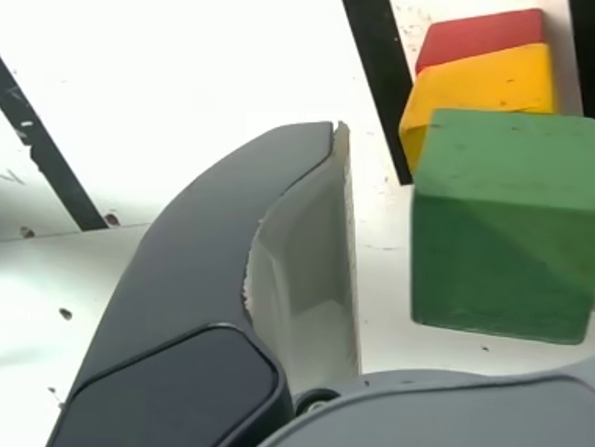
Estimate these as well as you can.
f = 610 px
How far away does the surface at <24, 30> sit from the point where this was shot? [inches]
11.1 in
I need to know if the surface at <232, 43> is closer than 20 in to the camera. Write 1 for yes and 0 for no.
1
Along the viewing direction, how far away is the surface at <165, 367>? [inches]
2.9 in
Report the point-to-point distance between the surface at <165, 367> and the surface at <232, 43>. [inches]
7.9 in
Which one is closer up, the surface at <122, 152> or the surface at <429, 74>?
The surface at <429, 74>
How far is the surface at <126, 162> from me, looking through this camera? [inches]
12.3 in
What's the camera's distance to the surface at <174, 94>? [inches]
10.9 in
